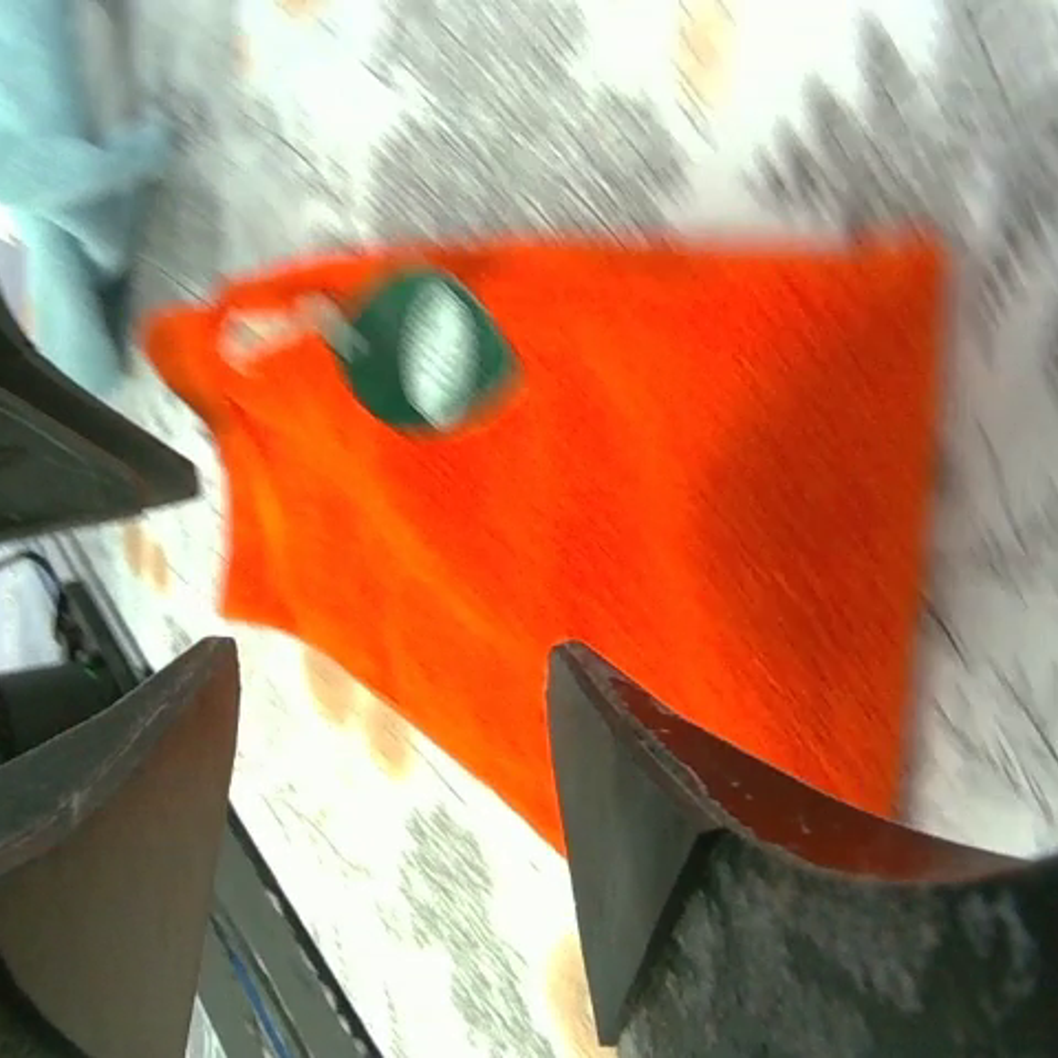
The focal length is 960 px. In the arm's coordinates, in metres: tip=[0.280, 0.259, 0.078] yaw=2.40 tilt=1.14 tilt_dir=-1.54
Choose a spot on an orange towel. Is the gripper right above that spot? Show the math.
Orange towel: pixel (657, 508)
Where the gripper would land: (690, 596)
Offset right in the image ≈ -0.008 m
Offset up in the image ≈ 0.017 m
Image right, in the arm's axes = (cos(yaw), sin(yaw)) = (cos(2.40), sin(2.40)) = (-0.737, 0.675)
Image up, in the arm's axes = (-sin(yaw), cos(yaw)) = (-0.675, -0.737)
Move = offset right · image right + offset up · image up = -0.008 · (-0.737, 0.675) + 0.017 · (-0.675, -0.737) = (-0.006, -0.018) m
Target = tip + move = (0.280, 0.259) + (-0.006, -0.018) = (0.274, 0.241) m
Distance to move = √((-0.006)² + (-0.018)²) = 0.019 m
Lined up (within 0.02 m)? 0.019 < 0.02, so yes
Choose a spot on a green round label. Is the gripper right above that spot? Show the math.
Green round label: pixel (424, 351)
Where the gripper would land: (690, 596)
Offset right in the image ≈ -0.067 m
Offset up in the image ≈ 0.048 m
Image right, in the arm's axes = (cos(yaw), sin(yaw)) = (cos(2.40), sin(2.40)) = (-0.737, 0.675)
Image up, in the arm's axes = (-sin(yaw), cos(yaw)) = (-0.675, -0.737)
Move = offset right · image right + offset up · image up = -0.067 · (-0.737, 0.675) + 0.048 · (-0.675, -0.737) = (0.017, -0.081) m
Target = tip + move = (0.280, 0.259) + (0.017, -0.081) = (0.297, 0.178) m
Distance to move = √(0.017² + (-0.081)²) = 0.083 m
Lined up (within 0.02 m)? 0.083 ≥ 0.02, so no
